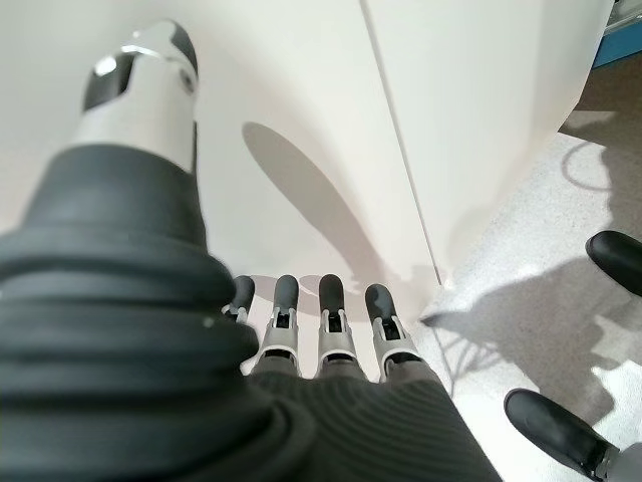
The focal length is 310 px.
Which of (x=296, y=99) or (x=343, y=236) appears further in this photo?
(x=343, y=236)

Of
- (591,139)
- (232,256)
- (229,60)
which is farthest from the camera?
(591,139)

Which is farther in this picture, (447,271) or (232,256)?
(447,271)

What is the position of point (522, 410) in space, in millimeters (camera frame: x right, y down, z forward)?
(335, 284, 486)

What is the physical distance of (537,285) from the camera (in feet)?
1.797

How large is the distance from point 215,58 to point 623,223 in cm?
70.8

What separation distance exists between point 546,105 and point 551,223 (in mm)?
237

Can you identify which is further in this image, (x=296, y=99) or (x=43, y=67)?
(x=296, y=99)

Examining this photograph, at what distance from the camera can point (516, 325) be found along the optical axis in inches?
21.06

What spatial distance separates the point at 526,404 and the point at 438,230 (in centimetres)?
32.7

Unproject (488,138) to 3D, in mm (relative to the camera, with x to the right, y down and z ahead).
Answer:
(209, -93, 356)

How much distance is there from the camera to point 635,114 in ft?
1.942

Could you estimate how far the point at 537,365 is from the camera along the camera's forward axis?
1.661 ft

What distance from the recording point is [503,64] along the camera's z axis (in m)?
0.295

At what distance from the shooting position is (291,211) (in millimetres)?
194

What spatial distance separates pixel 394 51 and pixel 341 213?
0.352 ft

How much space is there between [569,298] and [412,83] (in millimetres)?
524

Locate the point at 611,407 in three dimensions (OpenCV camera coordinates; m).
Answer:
(0.446, 0.266, 0.457)

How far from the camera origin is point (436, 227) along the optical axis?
0.386 metres

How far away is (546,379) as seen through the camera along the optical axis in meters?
0.497

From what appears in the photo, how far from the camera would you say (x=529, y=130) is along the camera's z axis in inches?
17.42

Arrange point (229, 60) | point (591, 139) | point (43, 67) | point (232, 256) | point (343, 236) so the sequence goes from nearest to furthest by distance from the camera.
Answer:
point (43, 67) → point (229, 60) → point (232, 256) → point (343, 236) → point (591, 139)

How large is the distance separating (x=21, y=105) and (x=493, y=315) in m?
0.646
